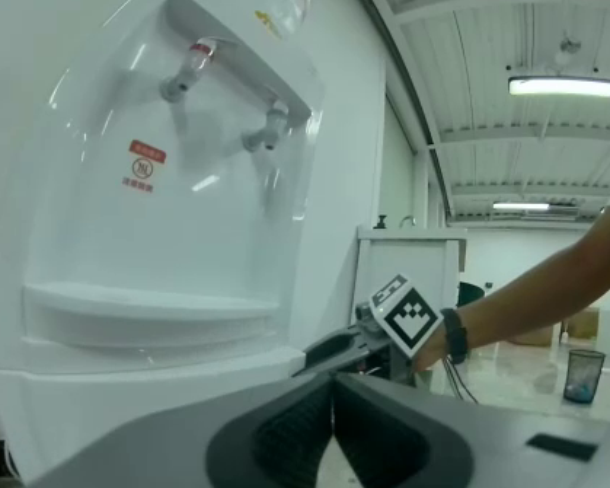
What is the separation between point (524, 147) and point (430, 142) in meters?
1.567

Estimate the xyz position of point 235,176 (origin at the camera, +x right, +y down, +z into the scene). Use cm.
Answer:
(-8.4, -8.0, 25.9)

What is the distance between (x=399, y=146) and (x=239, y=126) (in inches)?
101.64

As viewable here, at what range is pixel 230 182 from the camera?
255 millimetres

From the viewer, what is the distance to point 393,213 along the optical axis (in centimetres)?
204.4

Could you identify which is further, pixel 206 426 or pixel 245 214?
pixel 245 214

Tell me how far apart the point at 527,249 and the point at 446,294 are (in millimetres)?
5279

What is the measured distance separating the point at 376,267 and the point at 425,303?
2.603 ft

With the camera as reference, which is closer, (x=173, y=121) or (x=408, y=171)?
(x=173, y=121)

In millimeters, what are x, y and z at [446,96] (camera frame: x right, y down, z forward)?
(1651, -1861, 2119)

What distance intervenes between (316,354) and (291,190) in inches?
9.03

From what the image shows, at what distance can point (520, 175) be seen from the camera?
2.843m

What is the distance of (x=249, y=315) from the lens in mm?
218

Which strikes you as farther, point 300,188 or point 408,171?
point 408,171

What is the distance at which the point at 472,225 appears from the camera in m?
4.388

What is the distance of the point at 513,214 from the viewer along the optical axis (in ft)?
12.393

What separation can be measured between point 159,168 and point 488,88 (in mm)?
3234

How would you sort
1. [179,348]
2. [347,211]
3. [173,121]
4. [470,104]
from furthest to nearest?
[470,104] → [347,211] → [173,121] → [179,348]

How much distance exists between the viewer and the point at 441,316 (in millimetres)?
213

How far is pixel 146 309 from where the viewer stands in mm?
144

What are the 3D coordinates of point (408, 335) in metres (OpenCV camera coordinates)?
(0.111, 0.099, 0.208)

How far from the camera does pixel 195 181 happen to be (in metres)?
0.221

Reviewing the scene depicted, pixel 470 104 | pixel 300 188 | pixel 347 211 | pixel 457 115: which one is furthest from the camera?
pixel 457 115
